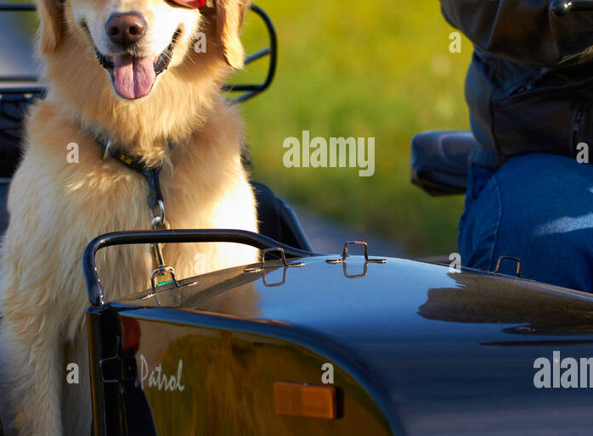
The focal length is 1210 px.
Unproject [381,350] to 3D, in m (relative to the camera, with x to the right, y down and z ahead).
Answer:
(0.10, 0.16, 1.50)

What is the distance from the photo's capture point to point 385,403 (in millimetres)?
1462

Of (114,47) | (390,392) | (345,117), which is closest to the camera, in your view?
(390,392)

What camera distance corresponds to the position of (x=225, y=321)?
1.63m

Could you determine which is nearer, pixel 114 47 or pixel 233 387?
pixel 233 387

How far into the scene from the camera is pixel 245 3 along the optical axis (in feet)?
10.2

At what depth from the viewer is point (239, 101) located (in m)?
3.50

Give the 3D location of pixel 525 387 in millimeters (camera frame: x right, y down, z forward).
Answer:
(285, 211, 1504)

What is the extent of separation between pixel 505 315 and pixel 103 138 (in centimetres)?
156

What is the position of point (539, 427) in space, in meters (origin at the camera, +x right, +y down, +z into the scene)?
(0.30, 0.26, 1.50)

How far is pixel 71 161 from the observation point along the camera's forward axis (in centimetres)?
290

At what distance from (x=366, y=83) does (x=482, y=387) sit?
1118 centimetres

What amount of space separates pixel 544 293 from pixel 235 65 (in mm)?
1538

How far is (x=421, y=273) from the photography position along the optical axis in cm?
180

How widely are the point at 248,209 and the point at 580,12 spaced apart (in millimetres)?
1216

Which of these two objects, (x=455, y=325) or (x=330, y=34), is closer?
(x=455, y=325)

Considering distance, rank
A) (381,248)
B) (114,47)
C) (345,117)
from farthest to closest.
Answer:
(345,117) → (381,248) → (114,47)

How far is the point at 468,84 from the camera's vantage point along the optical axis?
3096 mm

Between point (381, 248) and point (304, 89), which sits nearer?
point (381, 248)

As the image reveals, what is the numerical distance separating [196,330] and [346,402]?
27cm

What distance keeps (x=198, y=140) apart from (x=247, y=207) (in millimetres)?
209

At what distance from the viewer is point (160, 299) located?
1809 mm

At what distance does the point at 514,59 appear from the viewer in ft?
8.39
